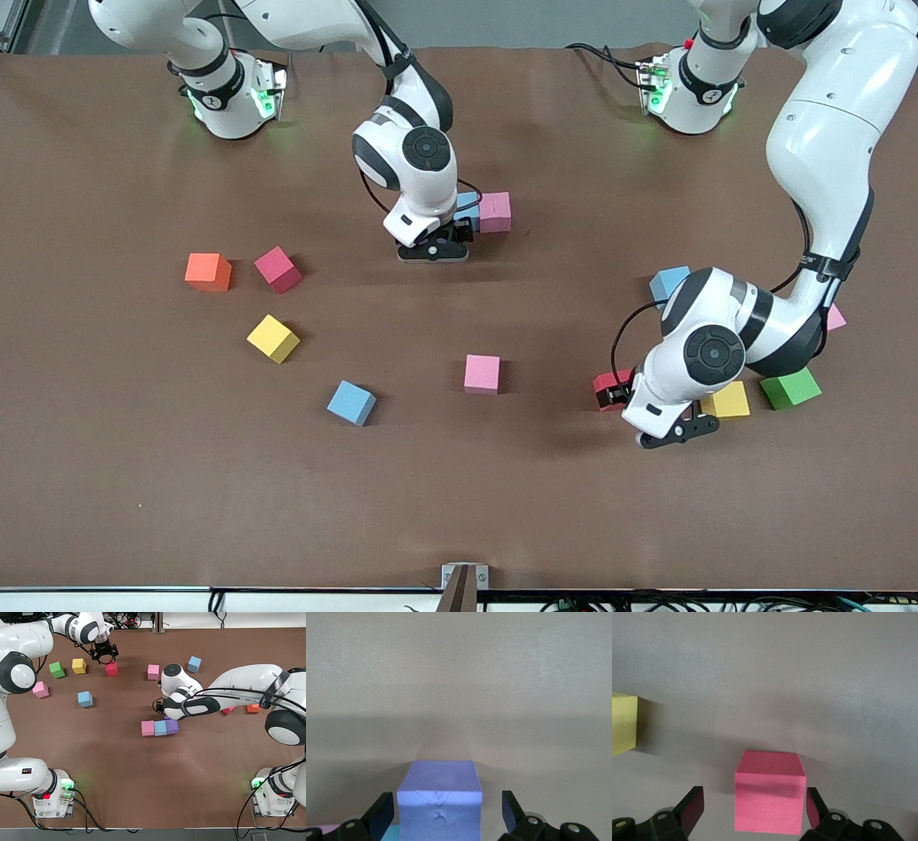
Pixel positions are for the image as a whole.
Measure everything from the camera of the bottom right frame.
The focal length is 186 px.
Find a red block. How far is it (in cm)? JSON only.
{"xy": [770, 791], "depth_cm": 16.3}
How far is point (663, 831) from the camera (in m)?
0.088
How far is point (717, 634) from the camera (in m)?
0.192
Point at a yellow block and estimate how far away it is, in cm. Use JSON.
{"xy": [622, 724], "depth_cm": 19.5}
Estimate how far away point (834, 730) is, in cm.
20.9
